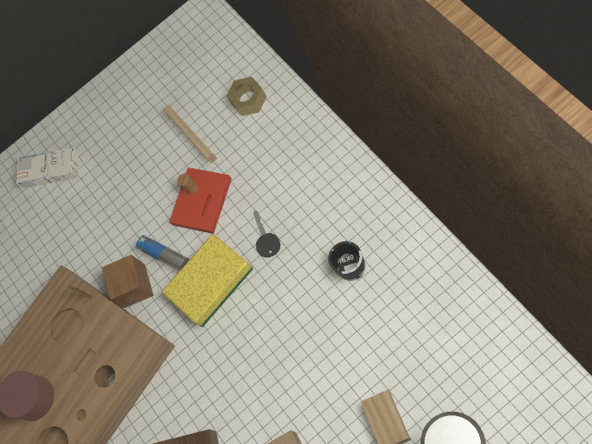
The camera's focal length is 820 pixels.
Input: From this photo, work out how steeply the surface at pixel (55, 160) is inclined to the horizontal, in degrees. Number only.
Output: 0
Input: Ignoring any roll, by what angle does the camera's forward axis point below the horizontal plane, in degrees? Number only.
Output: 65
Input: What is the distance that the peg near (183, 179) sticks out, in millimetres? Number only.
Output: 26
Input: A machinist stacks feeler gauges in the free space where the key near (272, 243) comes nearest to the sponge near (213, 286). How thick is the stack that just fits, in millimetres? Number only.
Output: 16
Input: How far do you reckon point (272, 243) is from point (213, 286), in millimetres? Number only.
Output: 82
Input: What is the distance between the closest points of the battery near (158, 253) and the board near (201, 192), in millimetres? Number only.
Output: 26
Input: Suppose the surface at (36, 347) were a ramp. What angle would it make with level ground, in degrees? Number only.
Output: 0
